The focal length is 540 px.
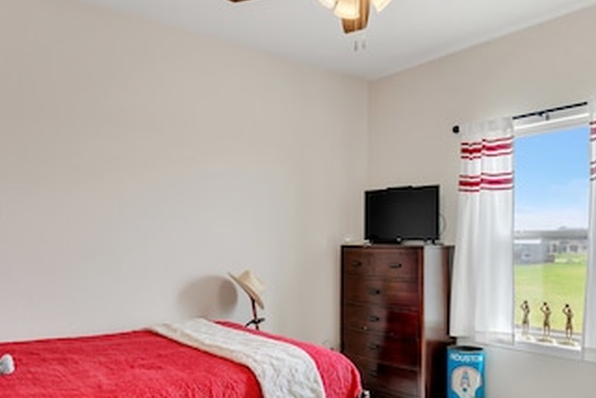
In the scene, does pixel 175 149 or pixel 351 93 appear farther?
pixel 351 93

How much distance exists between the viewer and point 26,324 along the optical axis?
312 cm

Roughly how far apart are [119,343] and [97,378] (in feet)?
2.63

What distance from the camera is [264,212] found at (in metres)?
4.26

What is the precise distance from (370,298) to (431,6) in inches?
83.7

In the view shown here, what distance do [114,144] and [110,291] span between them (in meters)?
0.95

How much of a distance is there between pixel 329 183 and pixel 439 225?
1.06 meters

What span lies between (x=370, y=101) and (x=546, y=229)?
2.05 metres

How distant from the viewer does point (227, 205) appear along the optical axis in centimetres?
405

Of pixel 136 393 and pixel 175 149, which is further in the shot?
pixel 175 149

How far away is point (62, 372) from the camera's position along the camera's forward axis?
233 centimetres

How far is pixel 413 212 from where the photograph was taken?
4.23m

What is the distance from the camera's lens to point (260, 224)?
166 inches

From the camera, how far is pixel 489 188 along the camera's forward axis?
12.5 feet

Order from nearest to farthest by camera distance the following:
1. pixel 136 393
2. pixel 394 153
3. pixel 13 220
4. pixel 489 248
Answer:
pixel 136 393 < pixel 13 220 < pixel 489 248 < pixel 394 153

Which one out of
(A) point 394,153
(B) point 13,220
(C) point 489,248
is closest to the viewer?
(B) point 13,220

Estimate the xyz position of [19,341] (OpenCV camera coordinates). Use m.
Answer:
(-1.61, 0.83, 3.08)

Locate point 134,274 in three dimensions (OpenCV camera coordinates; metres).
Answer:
(-1.08, 0.51, 3.55)

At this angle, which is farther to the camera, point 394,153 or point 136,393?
point 394,153

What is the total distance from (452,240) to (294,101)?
170cm

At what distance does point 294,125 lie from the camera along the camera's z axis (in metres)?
4.49

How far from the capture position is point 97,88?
3.53 meters

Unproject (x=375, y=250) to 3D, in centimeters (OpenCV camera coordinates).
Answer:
(61, 41, 417)
